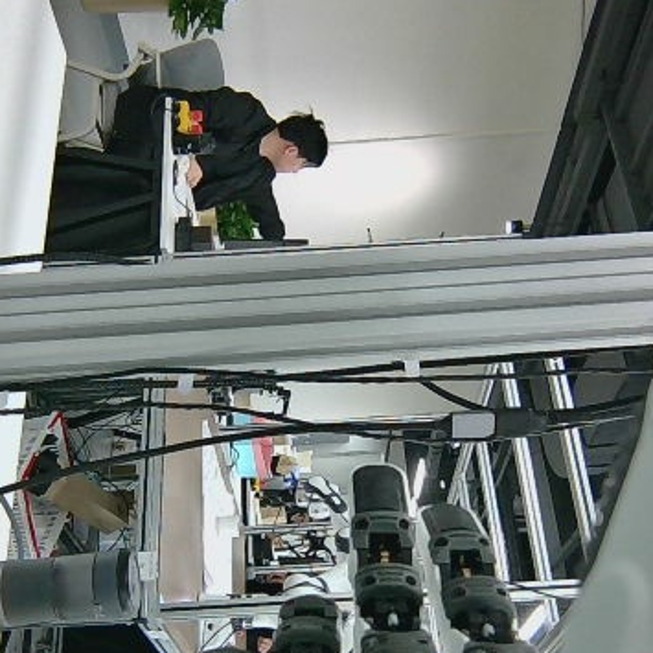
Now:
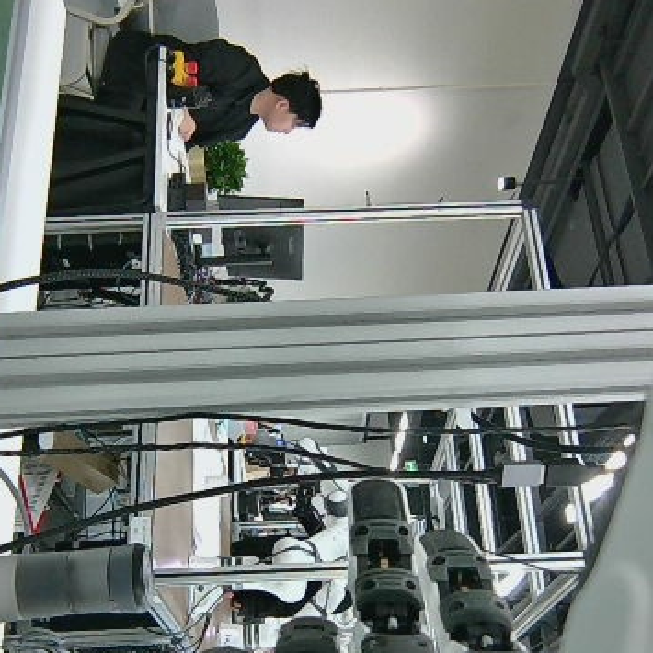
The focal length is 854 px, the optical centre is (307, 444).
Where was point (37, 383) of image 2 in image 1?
out of view
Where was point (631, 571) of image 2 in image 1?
on the gripper
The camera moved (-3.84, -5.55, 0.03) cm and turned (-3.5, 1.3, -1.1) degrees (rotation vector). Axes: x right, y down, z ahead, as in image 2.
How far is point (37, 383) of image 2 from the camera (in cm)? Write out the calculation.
Same point in image 1: out of view, so can't triangulate
Depth ≈ 46.5 cm
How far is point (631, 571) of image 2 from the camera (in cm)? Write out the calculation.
Same point in image 1: it moves with the camera, so can't triangulate
Depth ≈ 7.0 cm
